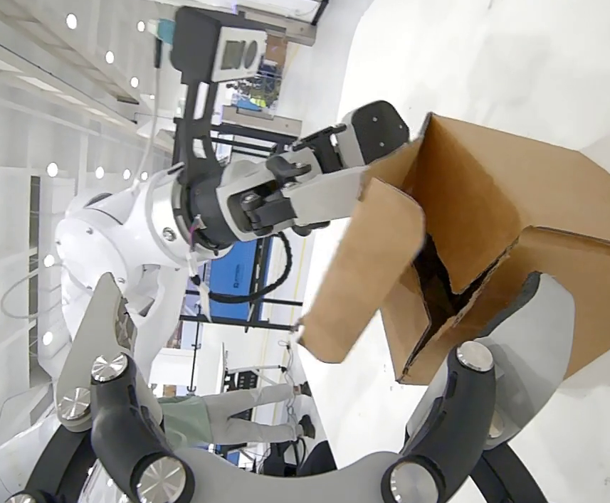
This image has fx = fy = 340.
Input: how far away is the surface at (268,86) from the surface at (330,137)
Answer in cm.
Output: roughly 481.1 centimetres
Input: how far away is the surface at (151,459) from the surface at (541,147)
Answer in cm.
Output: roughly 17.0 centimetres
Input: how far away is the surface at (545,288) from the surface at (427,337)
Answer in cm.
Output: roughly 5.5 centimetres
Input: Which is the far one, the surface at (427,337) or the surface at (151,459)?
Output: The surface at (427,337) lies farther out.
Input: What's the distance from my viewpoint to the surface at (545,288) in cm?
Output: Close to 8.9 centimetres.
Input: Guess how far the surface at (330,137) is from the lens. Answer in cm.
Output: Approximately 24.1 centimetres.
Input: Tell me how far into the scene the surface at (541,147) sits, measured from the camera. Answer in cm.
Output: Close to 14.1 centimetres.
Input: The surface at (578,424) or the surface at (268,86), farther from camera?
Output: Probably the surface at (268,86).
